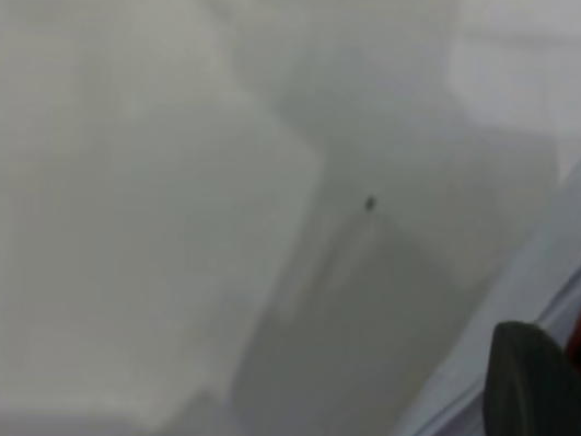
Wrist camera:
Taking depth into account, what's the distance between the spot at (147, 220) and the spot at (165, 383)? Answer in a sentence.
My estimate is 6.0 centimeters.
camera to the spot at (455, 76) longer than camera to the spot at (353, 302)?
Yep
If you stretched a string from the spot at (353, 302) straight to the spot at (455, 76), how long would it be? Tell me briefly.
Close to 13.7 centimeters.
